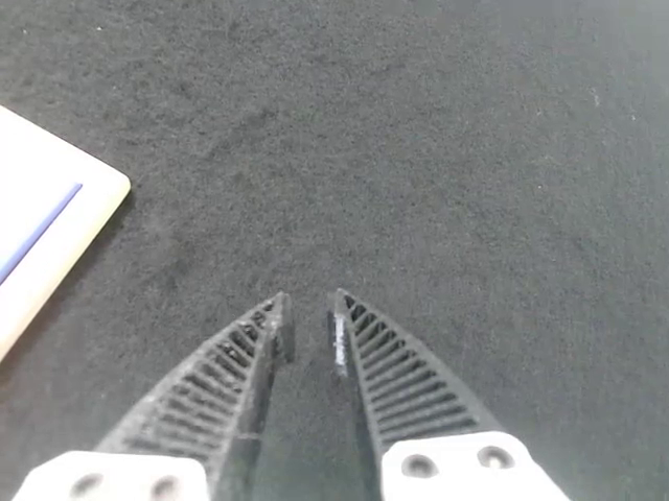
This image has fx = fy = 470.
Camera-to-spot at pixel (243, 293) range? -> 6.7 inches
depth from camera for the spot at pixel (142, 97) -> 7.2 inches
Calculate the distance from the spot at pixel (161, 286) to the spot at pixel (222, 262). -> 0.9 inches
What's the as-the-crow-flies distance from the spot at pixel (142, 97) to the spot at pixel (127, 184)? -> 1.6 inches
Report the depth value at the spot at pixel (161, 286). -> 6.4 inches
